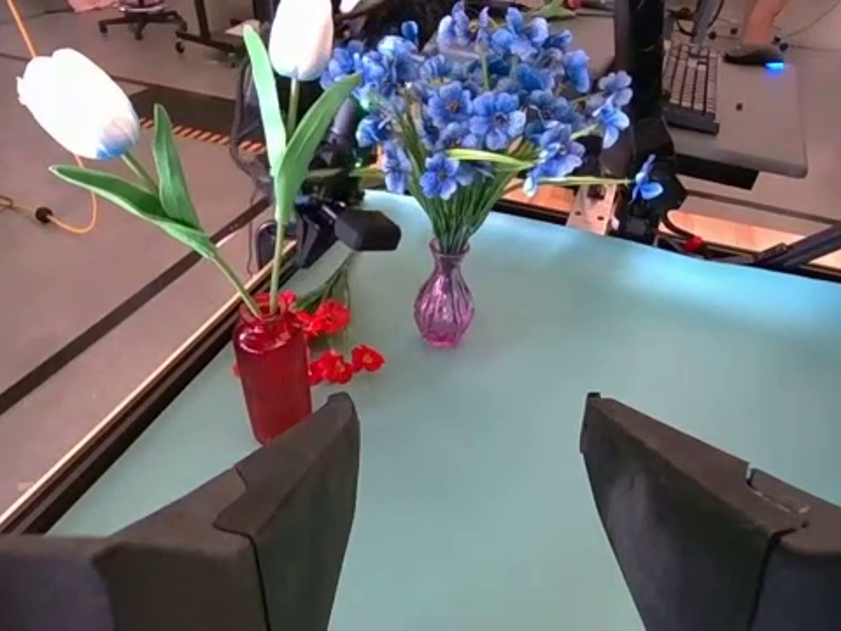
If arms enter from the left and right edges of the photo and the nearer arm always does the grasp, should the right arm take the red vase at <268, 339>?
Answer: no
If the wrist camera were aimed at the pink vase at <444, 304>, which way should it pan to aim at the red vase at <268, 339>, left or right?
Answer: left
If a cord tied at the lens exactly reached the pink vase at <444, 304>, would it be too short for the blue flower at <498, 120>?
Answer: no
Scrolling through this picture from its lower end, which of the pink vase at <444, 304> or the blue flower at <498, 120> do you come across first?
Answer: the pink vase
